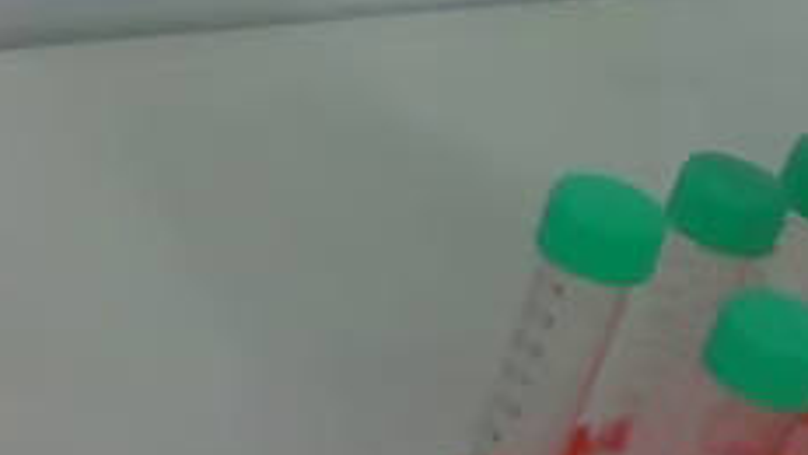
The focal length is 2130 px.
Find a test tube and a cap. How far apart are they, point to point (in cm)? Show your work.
Test tube: at (603, 222), depth ≈ 34.9 cm
Cap: at (774, 351), depth ≈ 33.1 cm
Gap in the image plane ≈ 3.2 cm
Depth gap = 34.9 − 33.1 = 1.8 cm
Straight-line distance = √(gap in the image plane² + depth gap²) = √(3.2² + 1.8²) = 3.7 cm
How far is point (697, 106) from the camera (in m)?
0.743
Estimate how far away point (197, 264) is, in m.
0.535
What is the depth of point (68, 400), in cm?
46.6
